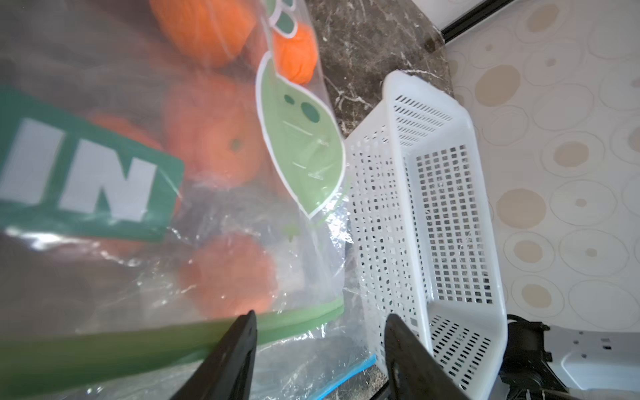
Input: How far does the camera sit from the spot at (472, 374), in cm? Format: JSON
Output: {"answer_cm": 27.6}
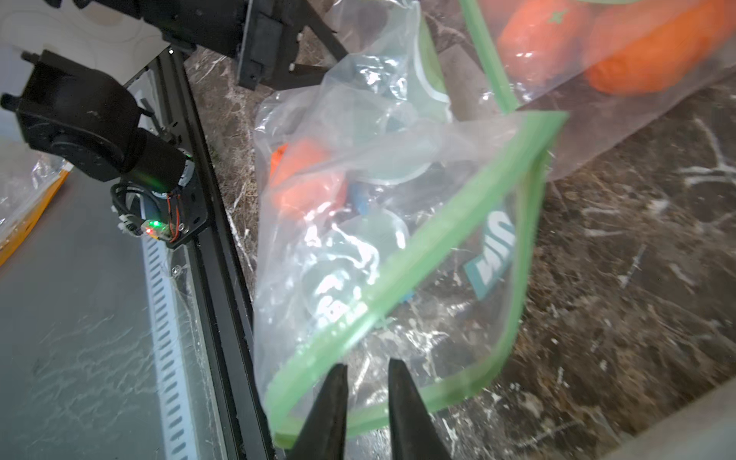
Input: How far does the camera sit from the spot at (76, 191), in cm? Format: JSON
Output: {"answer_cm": 44.8}
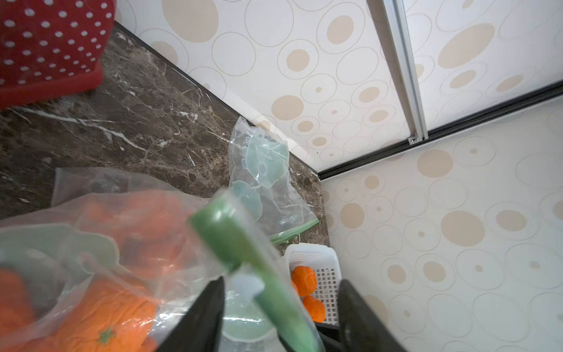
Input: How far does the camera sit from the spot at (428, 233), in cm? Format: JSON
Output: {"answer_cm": 70.1}
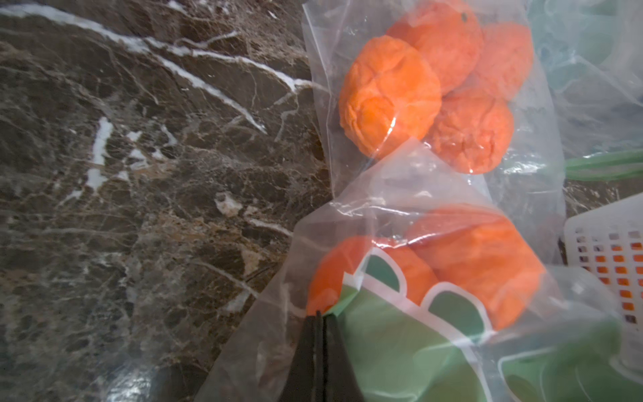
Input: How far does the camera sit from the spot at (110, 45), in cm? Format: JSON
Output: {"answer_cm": 13.6}
